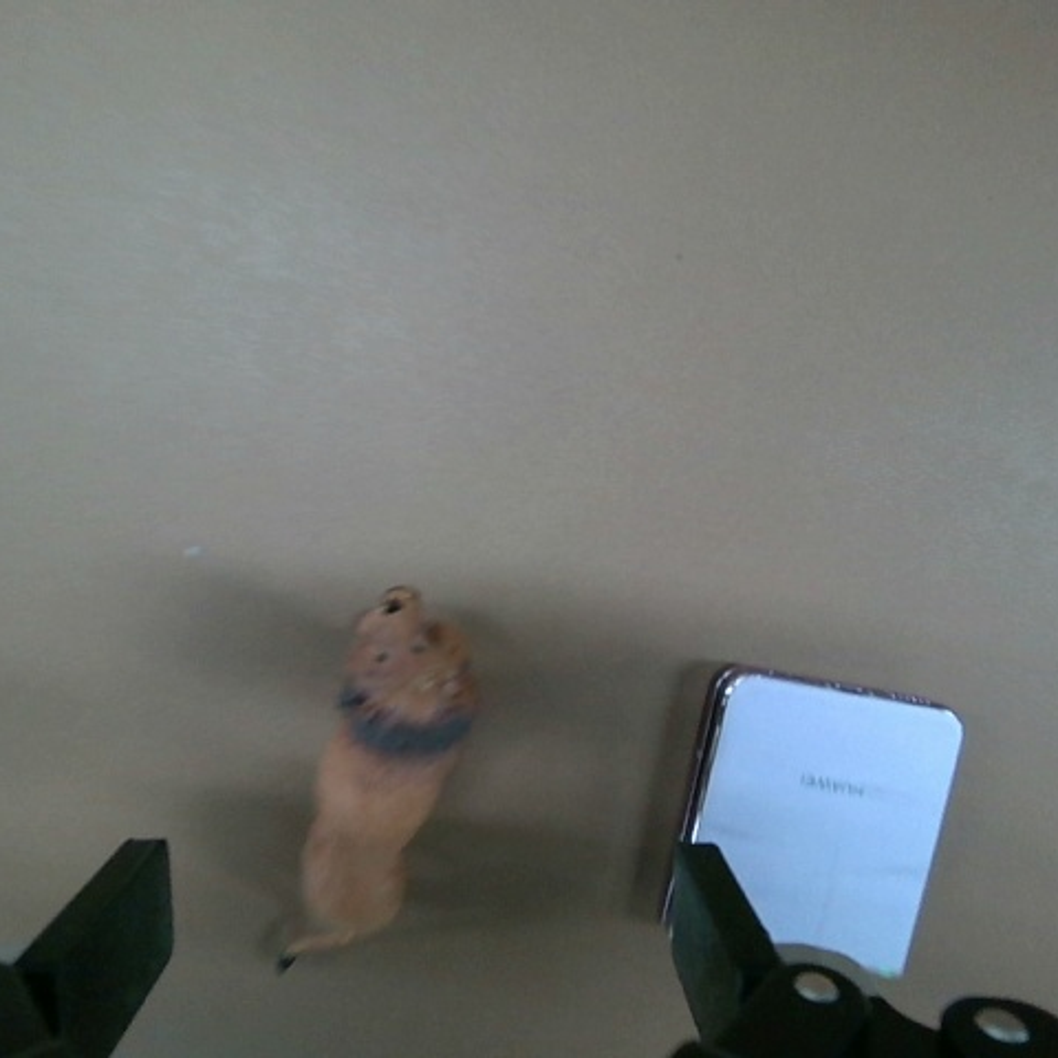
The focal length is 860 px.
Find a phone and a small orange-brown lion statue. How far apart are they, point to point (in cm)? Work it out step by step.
Phone: pixel (829, 818), depth ≈ 24.9 cm
Small orange-brown lion statue: pixel (386, 772), depth ≈ 20.9 cm
Offset in the image plane ≈ 12.8 cm
Depth offset = 24.9 - 20.9 = 4.0 cm
Total distance = sqrt(offset in the image plane^2 + depth offset^2) = sqrt(12.8^2 + 4.0^2) = 13.4 cm
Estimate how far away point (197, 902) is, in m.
0.260
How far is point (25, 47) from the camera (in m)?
0.233
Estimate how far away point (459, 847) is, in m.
0.263
